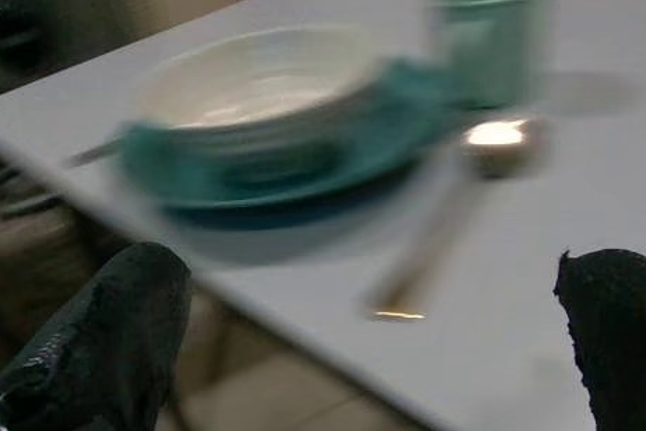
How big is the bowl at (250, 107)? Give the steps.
Physical span ~ 13.7 cm
Endpoints: (154, 124), (374, 87)
Apparent span = sqrt((374 - 154)**2 + (124 - 87)**2) = 223 px
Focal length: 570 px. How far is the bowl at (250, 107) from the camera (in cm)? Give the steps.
Distance = focal length * physical span / apparent span = 570 * 13.7 / 223 = 35.0 cm
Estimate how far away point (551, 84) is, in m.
0.41
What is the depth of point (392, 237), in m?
0.30
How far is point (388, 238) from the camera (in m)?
0.30
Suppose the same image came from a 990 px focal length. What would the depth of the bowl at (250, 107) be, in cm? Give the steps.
Distance = focal length * physical span / apparent span = 990 * 13.7 / 223 = 60.8 cm
